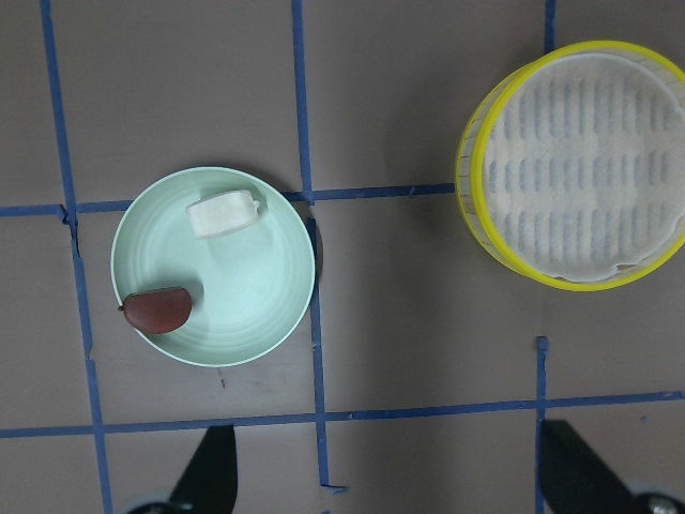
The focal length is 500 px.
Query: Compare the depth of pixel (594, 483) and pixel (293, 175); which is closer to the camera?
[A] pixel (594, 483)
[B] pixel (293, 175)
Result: [A] pixel (594, 483)
